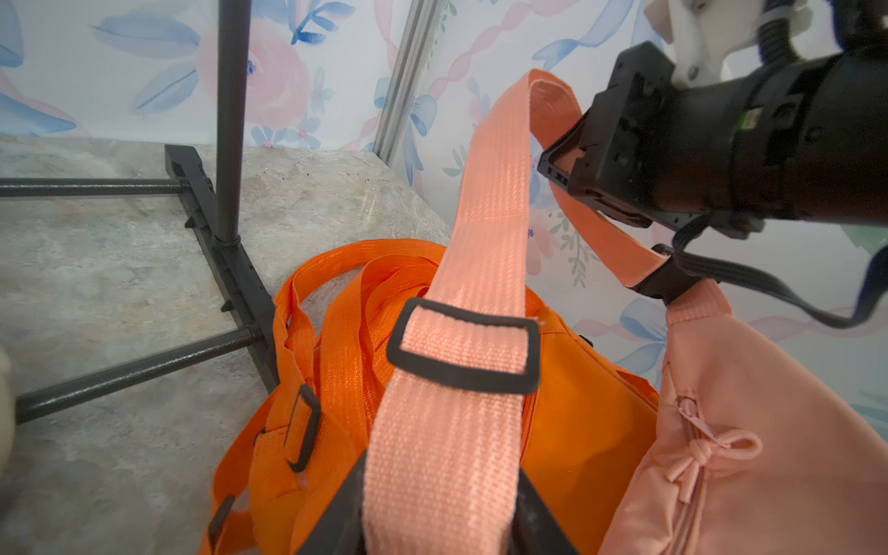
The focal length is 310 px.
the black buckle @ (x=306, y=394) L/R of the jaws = left
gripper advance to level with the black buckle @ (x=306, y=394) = 55 millimetres
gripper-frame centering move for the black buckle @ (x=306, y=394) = 67 millimetres left; 31 millimetres down
